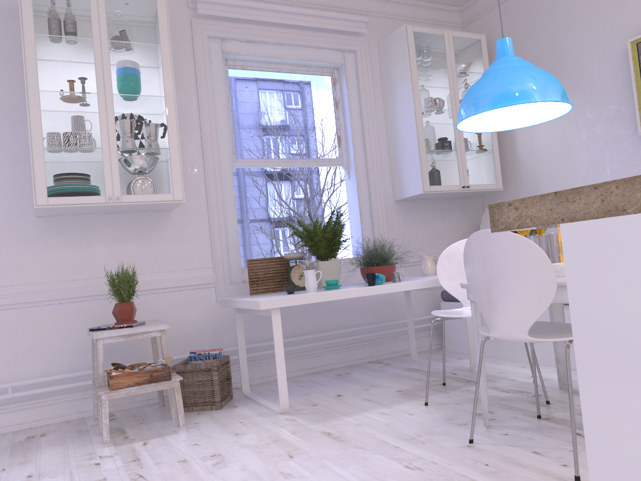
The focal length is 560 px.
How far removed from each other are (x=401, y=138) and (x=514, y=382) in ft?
6.84

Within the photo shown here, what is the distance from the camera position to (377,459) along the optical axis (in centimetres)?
216

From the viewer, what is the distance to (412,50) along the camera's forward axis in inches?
168

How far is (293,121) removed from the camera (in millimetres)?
4369

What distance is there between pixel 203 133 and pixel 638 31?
116 inches

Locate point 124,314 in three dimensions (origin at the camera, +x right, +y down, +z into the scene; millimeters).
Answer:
(-1084, 406, 3066)

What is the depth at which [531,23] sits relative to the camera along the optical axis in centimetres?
435

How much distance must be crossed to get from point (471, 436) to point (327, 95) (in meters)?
3.07

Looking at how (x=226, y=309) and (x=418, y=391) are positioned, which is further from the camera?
(x=226, y=309)

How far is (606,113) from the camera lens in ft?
12.6

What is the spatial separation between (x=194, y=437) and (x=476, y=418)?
1.35 m

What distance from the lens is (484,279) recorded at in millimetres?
2067

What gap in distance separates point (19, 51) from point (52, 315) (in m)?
1.64

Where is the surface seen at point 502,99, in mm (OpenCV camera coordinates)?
(841, -650, 2566)

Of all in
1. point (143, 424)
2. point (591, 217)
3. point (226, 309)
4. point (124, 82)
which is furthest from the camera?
point (226, 309)

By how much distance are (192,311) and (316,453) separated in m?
1.73

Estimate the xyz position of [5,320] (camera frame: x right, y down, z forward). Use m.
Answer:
(-1.85, 0.47, 3.26)

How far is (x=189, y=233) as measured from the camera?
378 cm

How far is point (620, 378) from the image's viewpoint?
70cm

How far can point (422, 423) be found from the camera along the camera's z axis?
256 cm

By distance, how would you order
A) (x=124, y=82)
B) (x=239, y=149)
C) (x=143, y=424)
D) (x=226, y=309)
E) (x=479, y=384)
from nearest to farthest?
(x=479, y=384) → (x=143, y=424) → (x=124, y=82) → (x=226, y=309) → (x=239, y=149)

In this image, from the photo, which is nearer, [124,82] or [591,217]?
[591,217]

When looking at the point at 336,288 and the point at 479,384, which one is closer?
the point at 479,384
